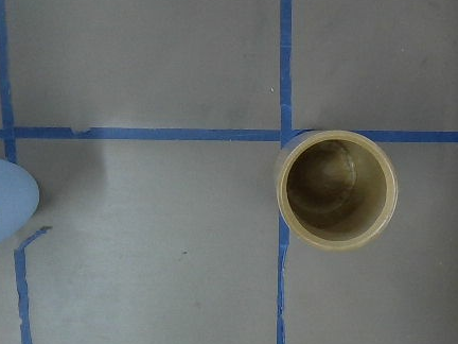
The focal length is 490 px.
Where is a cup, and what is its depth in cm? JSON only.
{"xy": [336, 179], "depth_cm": 44.5}
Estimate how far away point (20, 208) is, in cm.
39.6
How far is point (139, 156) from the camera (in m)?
0.445
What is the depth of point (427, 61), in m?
0.442
